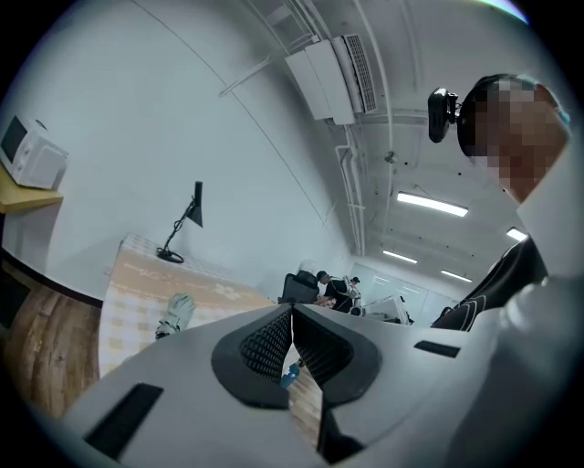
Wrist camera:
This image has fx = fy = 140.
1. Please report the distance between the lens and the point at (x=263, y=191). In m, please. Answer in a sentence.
The point at (x=263, y=191) appears at a camera distance of 1.51 m.
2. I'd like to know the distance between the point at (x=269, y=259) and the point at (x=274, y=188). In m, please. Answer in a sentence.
distance from the point at (x=269, y=259) to the point at (x=274, y=188) is roughly 0.93 m
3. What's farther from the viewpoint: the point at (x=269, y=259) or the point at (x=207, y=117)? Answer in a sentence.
Comparing the point at (x=207, y=117) and the point at (x=269, y=259), the more distant object is the point at (x=269, y=259).
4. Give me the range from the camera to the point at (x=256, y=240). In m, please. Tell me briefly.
The depth of the point at (x=256, y=240) is 1.62 m.
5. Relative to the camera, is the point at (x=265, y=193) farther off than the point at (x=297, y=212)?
No
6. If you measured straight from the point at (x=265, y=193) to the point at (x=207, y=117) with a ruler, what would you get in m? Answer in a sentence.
The distance separating the point at (x=265, y=193) and the point at (x=207, y=117) is roughly 0.94 m.
